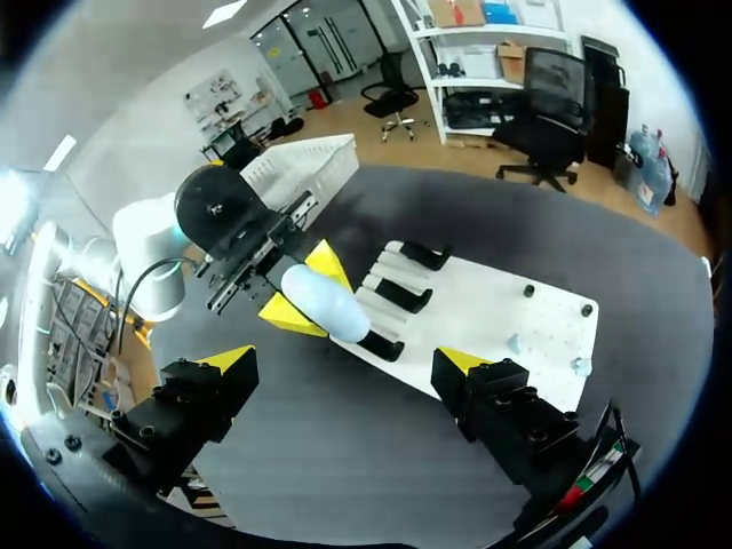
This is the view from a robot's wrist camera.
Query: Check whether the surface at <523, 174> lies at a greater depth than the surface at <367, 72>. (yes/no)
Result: no
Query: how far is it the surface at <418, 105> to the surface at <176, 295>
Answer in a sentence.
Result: The Euclidean distance from the surface at <418, 105> to the surface at <176, 295> measures 3.17 m.
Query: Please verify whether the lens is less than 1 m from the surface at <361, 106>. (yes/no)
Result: no
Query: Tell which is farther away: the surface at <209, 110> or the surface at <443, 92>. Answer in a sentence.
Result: In terms of distance to the camera, between the surface at <209, 110> and the surface at <443, 92> the larger belongs to the surface at <209, 110>.
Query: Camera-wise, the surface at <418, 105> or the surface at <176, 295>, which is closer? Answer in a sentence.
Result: When the surface at <418, 105> and the surface at <176, 295> are compared by distance to the camera, the closer is the surface at <176, 295>.
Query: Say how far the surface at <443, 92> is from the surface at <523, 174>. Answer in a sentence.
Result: The estimated distance from the surface at <523, 174> to the surface at <443, 92> is 0.99 m.
